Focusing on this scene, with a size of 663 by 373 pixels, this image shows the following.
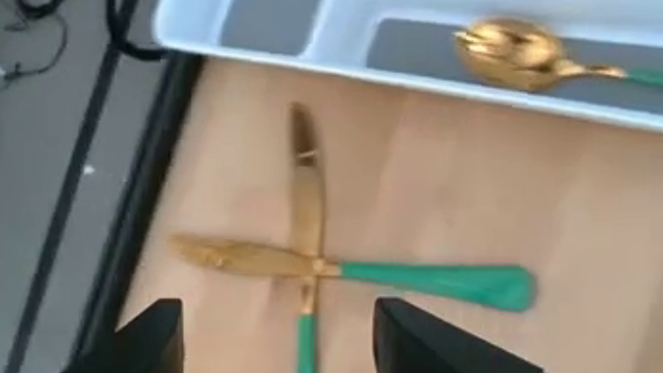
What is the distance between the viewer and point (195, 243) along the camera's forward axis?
41.0 centimetres

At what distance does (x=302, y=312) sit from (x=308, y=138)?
10.7 centimetres

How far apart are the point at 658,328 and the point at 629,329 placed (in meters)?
0.011

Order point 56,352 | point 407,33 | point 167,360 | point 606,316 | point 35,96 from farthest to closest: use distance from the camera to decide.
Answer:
point 35,96 → point 56,352 → point 407,33 → point 606,316 → point 167,360

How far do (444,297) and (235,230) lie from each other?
142 mm

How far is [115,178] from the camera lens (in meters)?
1.700

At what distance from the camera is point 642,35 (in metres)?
0.313

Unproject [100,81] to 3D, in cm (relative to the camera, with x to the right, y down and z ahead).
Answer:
(-70.5, -32.3, 182.2)

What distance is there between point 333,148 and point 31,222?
1741 millimetres

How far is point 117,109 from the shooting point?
1763 mm

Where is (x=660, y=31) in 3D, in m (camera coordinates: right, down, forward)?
(0.145, -0.069, 0.309)

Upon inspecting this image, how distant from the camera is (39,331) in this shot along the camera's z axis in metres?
1.721

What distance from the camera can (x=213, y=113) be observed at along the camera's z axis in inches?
17.02

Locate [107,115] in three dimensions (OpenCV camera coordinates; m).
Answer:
(-0.665, -0.212, 1.776)

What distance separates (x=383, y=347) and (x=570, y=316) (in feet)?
0.742

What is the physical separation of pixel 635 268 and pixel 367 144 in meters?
0.150

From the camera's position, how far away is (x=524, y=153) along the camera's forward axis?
0.334m

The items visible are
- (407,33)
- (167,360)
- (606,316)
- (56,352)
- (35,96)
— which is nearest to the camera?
(167,360)

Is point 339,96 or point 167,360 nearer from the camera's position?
point 167,360

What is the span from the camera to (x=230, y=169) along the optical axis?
415 millimetres

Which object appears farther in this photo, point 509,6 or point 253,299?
point 253,299

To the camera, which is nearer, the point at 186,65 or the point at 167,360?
the point at 167,360

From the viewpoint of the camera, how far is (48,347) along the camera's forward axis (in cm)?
169.1
